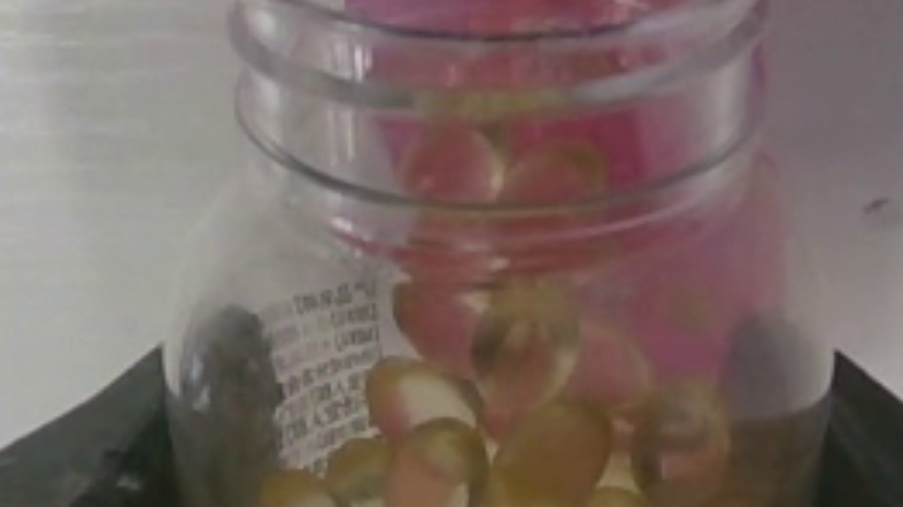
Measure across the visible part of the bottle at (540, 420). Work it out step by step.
Physical span ≈ 5.0 cm
Endpoints: (177, 420), (825, 420)
Span in the image = 825 - 177 = 648 px
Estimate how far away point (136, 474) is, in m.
0.094
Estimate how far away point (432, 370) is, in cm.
9.2
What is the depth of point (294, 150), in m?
0.091
